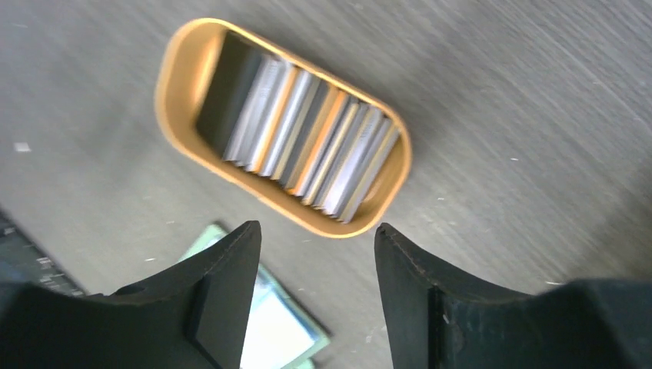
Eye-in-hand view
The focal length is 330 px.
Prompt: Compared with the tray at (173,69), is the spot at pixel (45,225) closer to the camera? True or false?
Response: False.

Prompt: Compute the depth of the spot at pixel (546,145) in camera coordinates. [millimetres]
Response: 226mm.

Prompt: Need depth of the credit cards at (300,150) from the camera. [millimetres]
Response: 242mm.

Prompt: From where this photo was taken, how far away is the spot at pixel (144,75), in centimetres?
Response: 29.6cm.

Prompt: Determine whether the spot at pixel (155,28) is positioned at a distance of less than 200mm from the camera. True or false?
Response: False.

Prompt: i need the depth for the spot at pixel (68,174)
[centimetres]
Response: 35.5cm.

